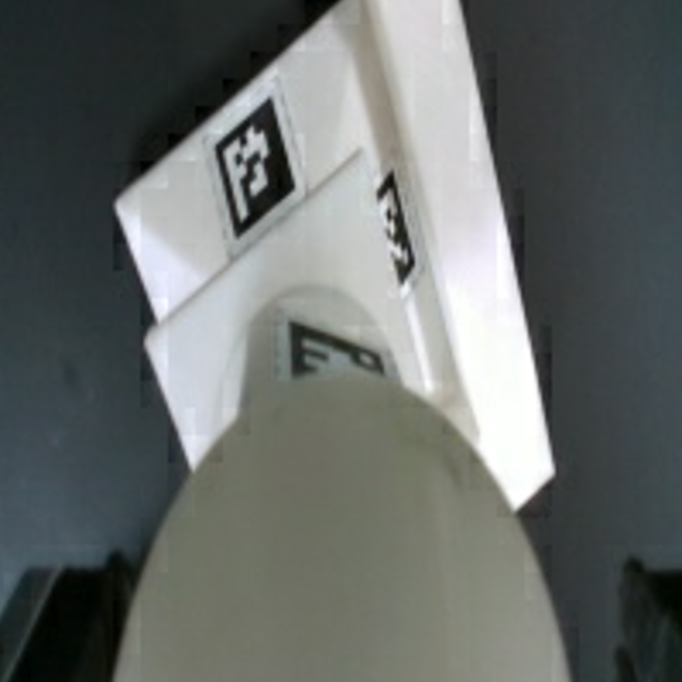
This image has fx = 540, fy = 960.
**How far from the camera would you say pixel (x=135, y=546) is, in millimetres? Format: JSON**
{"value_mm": 204}

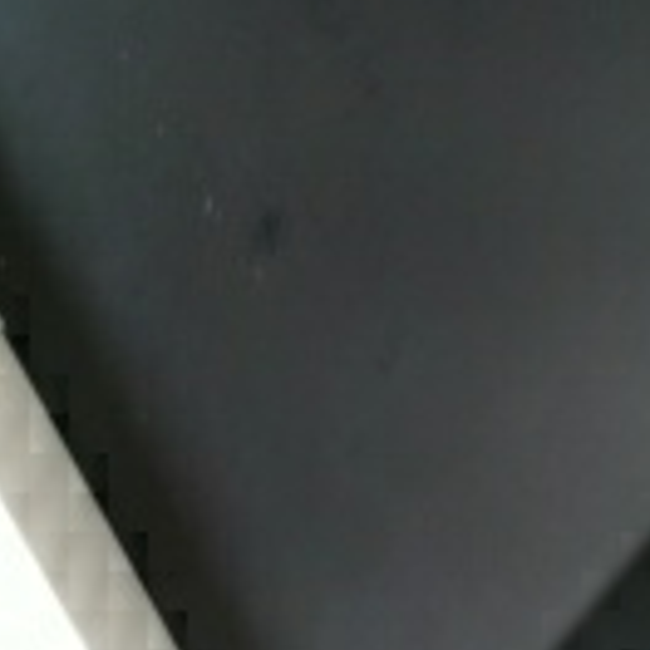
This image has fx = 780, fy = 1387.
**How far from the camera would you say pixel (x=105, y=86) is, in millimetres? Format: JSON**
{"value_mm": 197}

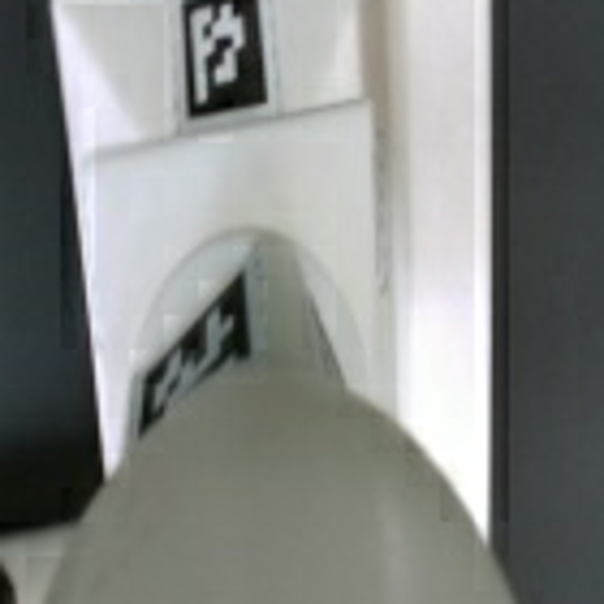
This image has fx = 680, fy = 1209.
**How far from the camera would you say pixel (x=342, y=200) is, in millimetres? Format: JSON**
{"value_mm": 134}

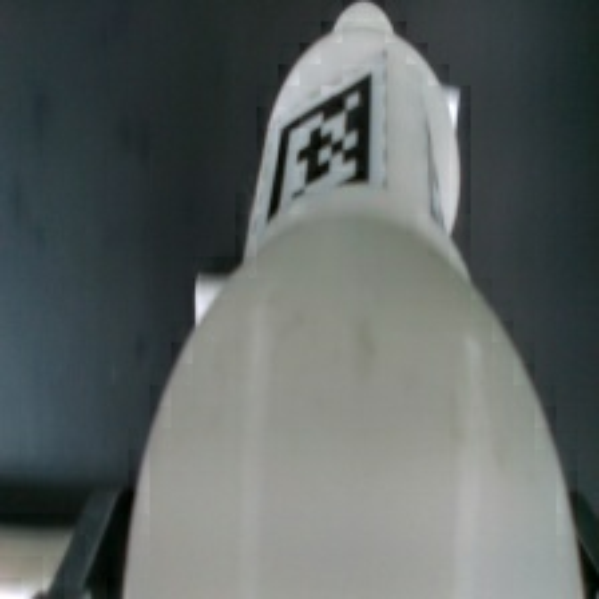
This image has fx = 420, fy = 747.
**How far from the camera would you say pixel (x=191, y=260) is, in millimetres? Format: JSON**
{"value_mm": 211}

